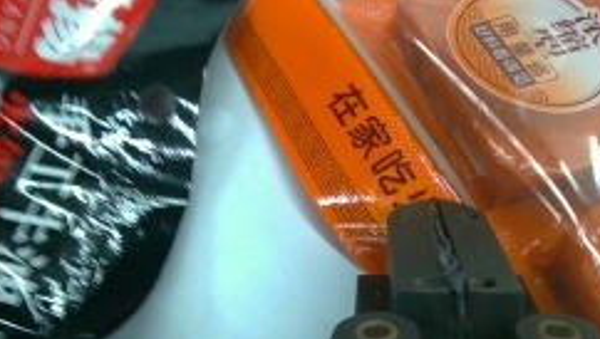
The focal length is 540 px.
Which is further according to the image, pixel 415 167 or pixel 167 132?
pixel 167 132

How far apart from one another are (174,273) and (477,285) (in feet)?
0.23

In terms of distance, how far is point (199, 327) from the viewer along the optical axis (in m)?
0.11

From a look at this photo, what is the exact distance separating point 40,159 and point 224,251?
0.134ft

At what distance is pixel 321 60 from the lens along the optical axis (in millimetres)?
112

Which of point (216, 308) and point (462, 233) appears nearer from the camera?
point (462, 233)

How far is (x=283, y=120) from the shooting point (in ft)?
0.37

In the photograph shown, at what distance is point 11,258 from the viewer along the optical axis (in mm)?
109

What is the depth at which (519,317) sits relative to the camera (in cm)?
7.2

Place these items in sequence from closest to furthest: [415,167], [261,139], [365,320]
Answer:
[365,320]
[415,167]
[261,139]

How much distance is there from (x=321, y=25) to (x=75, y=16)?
2.31 inches

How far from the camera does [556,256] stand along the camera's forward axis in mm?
95

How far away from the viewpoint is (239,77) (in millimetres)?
124

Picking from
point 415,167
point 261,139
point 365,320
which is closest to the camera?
point 365,320

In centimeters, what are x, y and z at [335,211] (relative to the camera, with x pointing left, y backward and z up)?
(-0.7, -10.3, -0.8)

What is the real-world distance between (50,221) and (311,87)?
0.06m

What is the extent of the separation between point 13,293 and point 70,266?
0.034 feet

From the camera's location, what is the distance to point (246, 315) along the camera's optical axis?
0.11 m

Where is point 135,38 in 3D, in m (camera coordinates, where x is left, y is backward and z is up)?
(0.037, -0.133, 0.030)

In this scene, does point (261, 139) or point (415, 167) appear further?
point (261, 139)

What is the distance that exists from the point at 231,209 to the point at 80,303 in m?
0.04

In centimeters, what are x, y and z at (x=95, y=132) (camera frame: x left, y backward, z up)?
(4.2, -12.3, 0.8)

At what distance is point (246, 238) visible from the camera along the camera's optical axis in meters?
0.12
